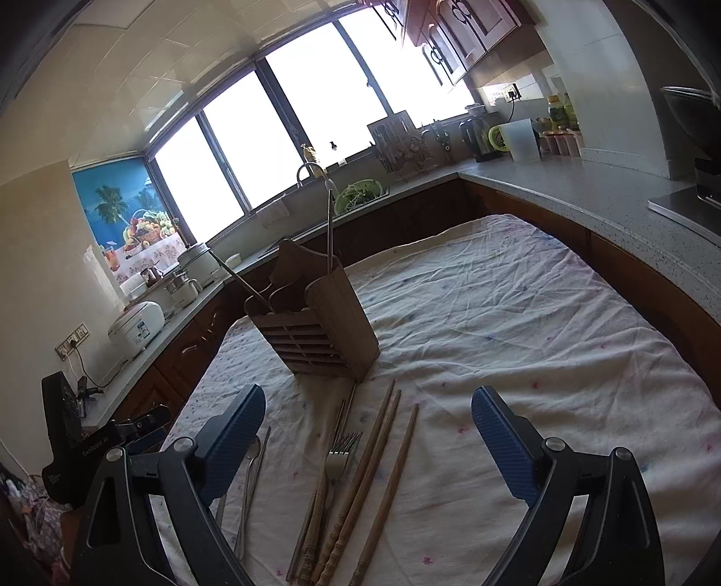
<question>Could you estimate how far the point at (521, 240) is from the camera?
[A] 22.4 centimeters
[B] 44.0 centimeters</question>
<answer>B</answer>
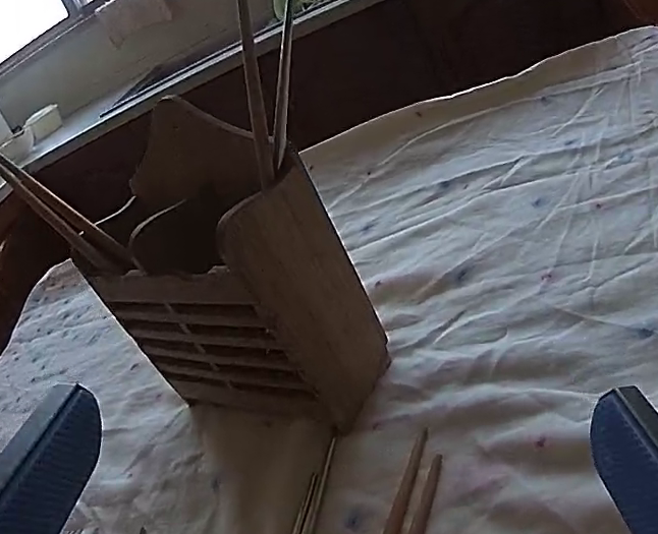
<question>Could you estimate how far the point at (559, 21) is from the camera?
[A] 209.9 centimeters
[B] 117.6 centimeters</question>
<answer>B</answer>
